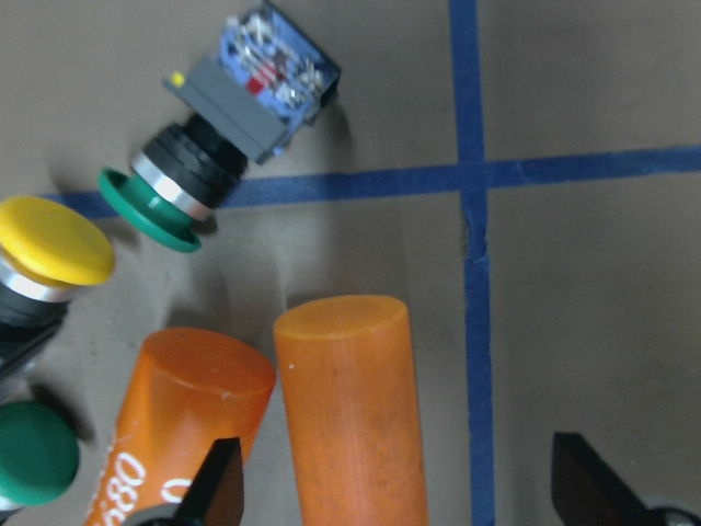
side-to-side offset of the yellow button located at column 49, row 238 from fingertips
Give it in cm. 10.4 cm to the left
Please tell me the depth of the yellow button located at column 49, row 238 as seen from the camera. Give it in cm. 15.3 cm
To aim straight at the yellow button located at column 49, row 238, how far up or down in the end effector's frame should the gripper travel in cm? 6.6 cm up
